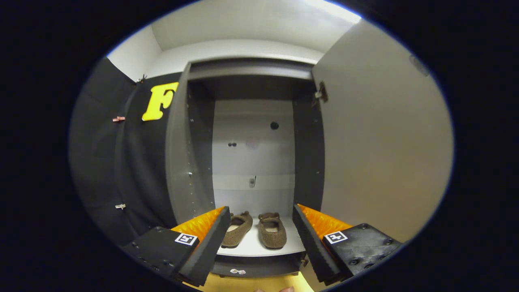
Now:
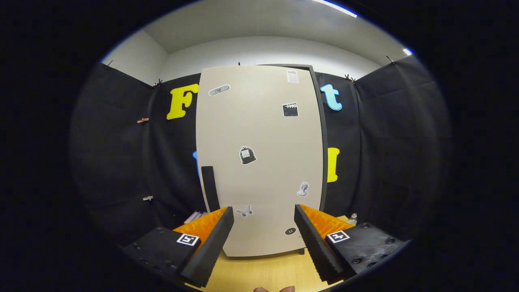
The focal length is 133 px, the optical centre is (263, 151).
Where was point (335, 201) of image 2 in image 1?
hidden
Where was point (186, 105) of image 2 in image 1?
[165, 106]
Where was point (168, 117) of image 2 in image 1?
[144, 117]
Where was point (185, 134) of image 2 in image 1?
[159, 138]
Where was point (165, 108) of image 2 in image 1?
[142, 107]
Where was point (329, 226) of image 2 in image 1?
on the gripper
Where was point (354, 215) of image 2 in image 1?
hidden
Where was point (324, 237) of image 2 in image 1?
on the gripper
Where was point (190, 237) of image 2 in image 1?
on the gripper
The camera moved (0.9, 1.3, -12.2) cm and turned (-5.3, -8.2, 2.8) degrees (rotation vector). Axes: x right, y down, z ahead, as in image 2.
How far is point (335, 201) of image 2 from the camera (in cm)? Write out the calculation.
Same point in image 1: hidden, so can't triangulate
Depth ≈ 111.9 cm
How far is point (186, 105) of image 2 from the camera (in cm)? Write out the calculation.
Same point in image 1: (165, 106)
Lens distortion: too large to triangulate
Depth ≈ 78.7 cm
